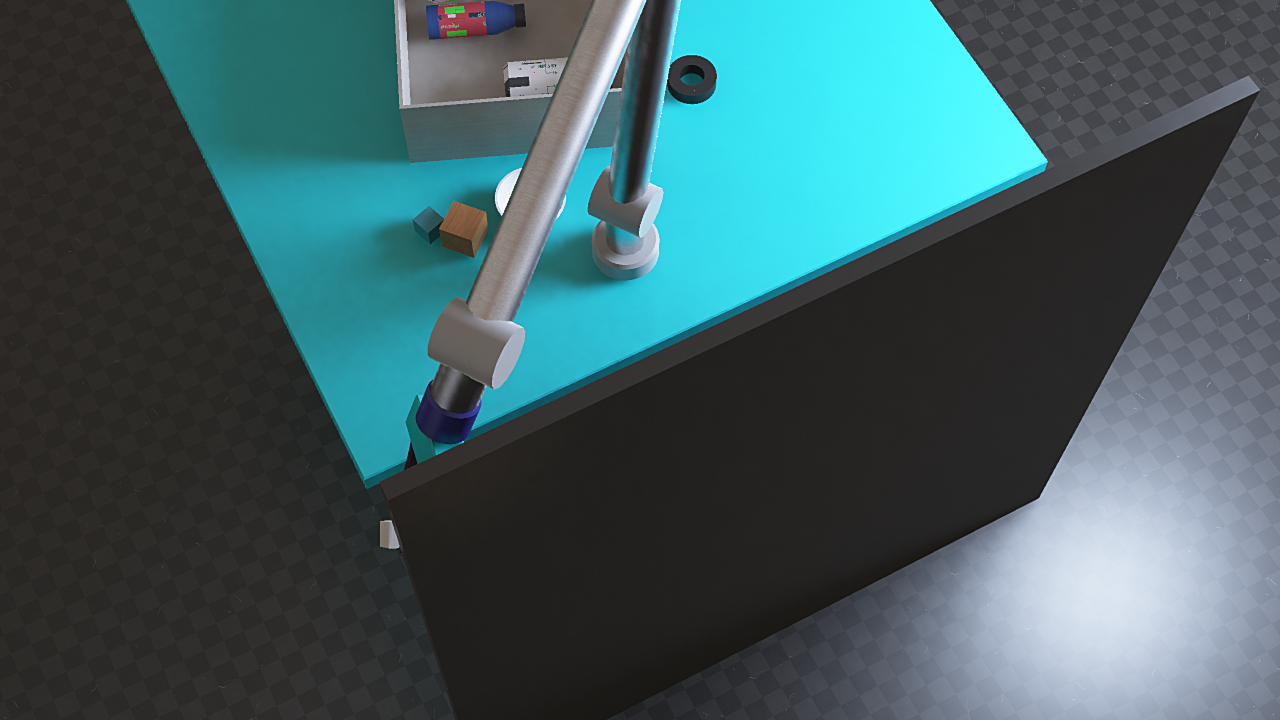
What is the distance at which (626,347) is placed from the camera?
216.0cm

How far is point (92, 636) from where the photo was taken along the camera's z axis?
8.848ft

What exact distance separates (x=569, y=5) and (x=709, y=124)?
0.257 meters

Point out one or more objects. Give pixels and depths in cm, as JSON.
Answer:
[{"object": "bottle", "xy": [473, 19], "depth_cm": 231.9}]

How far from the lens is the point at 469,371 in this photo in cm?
164.1

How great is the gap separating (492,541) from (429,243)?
52.1 cm

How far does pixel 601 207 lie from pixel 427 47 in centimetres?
41.5

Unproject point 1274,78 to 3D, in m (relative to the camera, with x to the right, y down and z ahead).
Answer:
(1.104, -0.490, 3.155)

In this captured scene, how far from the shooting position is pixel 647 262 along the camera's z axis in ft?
7.139

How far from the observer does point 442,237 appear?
7.209 feet

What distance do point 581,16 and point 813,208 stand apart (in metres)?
0.410

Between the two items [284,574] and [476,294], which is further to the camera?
[284,574]

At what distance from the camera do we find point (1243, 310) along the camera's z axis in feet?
9.684

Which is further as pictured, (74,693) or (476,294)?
(74,693)

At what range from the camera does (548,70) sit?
225.7 cm

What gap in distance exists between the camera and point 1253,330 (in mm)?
2936

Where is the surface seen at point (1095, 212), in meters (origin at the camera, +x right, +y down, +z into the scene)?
(0.473, -0.153, 1.884)

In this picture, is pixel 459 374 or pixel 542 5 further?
pixel 542 5
